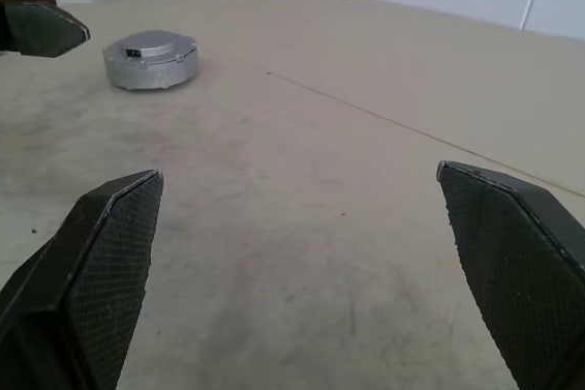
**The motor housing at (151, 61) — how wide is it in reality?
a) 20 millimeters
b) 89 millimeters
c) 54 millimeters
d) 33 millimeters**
b

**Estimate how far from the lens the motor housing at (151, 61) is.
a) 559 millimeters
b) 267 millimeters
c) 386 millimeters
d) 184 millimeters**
c

